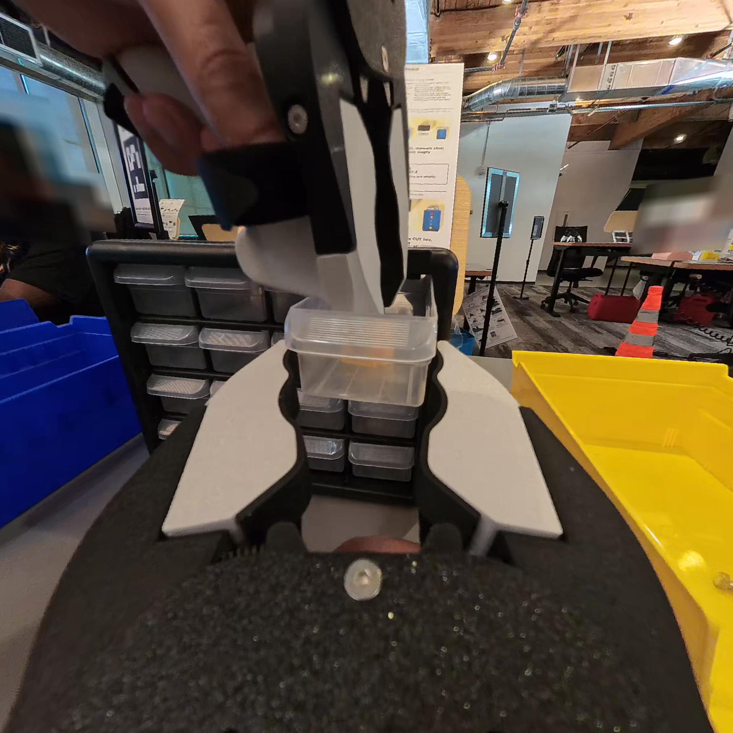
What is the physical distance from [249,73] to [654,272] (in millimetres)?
3012

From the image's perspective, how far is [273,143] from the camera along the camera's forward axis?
0.09m

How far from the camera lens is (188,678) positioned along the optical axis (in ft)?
0.13

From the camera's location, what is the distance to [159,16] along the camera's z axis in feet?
0.27

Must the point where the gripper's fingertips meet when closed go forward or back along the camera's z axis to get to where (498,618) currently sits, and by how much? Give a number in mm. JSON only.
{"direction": "back", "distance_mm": 98}

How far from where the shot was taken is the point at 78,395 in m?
0.29

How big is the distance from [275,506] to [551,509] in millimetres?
58

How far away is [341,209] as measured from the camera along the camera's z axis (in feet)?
0.31

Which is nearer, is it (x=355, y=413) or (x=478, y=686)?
(x=478, y=686)

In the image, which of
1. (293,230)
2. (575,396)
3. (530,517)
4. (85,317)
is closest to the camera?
(530,517)

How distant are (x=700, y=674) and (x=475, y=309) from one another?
94.49 inches

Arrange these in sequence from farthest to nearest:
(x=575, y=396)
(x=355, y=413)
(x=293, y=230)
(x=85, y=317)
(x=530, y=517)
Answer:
1. (x=85, y=317)
2. (x=575, y=396)
3. (x=355, y=413)
4. (x=293, y=230)
5. (x=530, y=517)

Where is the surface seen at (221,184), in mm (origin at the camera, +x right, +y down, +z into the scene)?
(-44, -56, 94)

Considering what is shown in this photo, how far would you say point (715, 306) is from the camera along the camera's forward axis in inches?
82.48

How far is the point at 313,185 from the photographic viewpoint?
9.0cm

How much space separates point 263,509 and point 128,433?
38.4 centimetres

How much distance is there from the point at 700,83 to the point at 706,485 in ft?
20.46

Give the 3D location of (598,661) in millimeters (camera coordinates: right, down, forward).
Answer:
(31, 40, 41)

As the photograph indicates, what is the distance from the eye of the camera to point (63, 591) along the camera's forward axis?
0.05 metres

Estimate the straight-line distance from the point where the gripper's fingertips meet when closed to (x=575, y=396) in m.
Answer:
0.32

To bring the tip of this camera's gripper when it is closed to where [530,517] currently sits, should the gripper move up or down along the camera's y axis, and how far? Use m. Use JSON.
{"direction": "down", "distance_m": 0.040}

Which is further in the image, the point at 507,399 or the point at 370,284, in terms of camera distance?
the point at 370,284

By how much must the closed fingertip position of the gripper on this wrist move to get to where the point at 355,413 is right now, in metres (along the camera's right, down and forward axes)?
(-0.008, 0.047, 0.097)

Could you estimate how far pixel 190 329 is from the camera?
0.803ft

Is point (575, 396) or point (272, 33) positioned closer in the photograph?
point (272, 33)

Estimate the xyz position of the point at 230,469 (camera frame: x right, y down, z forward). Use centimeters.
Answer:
(-3.1, 2.4, 7.1)
